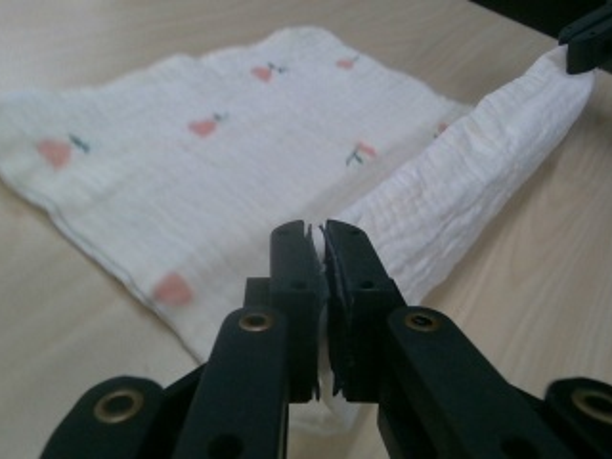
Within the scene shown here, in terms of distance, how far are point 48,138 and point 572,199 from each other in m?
0.314

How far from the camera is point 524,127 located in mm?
218

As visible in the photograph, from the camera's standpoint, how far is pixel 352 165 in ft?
0.818

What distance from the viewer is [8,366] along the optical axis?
5.19 inches

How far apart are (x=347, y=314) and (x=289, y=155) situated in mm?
172

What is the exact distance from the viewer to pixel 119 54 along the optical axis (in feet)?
0.883

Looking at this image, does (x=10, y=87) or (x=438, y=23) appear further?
(x=438, y=23)

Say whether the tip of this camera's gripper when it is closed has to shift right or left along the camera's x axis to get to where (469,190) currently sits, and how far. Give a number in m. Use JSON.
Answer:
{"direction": "right", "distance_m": 0.068}

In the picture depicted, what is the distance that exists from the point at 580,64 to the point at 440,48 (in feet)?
0.538

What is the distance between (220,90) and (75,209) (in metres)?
0.130

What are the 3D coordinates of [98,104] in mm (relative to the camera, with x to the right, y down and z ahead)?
(-119, -72, 230)

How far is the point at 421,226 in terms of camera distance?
0.157m

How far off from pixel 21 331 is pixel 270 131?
0.168 meters

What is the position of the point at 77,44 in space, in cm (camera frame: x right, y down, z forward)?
(-15.3, -12.3, 26.5)

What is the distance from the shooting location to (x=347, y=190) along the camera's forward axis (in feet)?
0.767

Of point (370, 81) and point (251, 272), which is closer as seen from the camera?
point (251, 272)

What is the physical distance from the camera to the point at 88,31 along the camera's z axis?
279 millimetres

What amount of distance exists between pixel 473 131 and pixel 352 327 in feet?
0.524

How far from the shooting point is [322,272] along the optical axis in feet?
0.324

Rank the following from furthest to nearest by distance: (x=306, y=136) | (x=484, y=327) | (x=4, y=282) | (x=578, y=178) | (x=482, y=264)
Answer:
(x=578, y=178)
(x=306, y=136)
(x=482, y=264)
(x=484, y=327)
(x=4, y=282)

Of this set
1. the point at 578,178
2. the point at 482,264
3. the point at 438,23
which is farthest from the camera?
the point at 438,23

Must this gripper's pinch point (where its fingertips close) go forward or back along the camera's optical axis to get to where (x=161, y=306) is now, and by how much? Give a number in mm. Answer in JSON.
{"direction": "forward", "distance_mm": 47}

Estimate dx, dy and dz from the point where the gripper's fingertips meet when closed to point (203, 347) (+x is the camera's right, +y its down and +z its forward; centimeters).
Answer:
(-4.0, 3.7, 4.1)

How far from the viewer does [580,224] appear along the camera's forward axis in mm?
263

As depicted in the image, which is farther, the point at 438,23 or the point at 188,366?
the point at 438,23

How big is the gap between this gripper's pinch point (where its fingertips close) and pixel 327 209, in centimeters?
10.8

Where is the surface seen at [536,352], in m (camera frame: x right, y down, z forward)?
(0.102, 0.055, 0.192)
